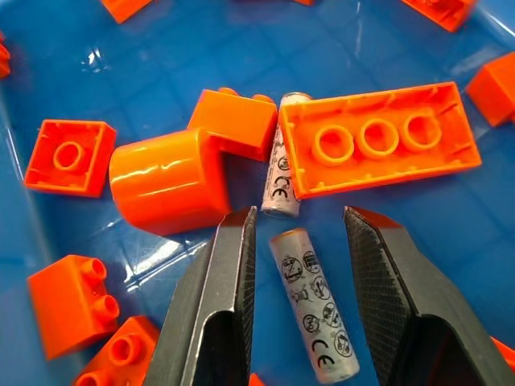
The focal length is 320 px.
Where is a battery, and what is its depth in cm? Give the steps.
Pixel: (335, 363)
Endpoints: (295, 313), (333, 298)
Size in the image = √((333 - 295)² + (313 - 298)²) = 41 px
Actual size ≈ 1.3 cm
Depth = focal length × actual size / size in the image = 320 × 1.3 / 41 = 10.1 cm
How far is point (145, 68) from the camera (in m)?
0.149
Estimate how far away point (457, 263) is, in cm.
10.6
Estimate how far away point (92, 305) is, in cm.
10.4
